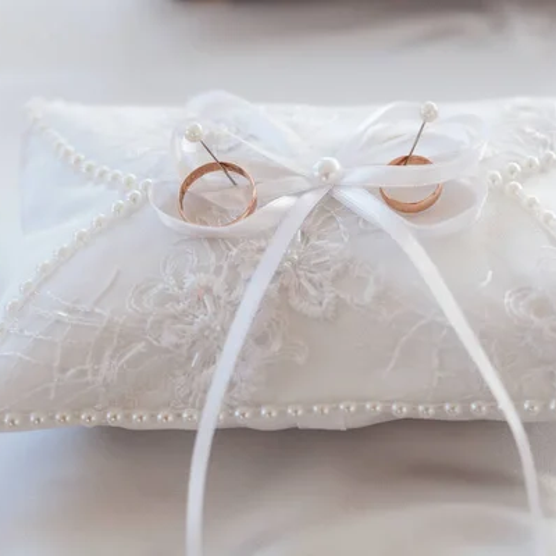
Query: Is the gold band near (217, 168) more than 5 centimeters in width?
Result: no
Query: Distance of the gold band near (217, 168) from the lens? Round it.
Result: 37 centimeters
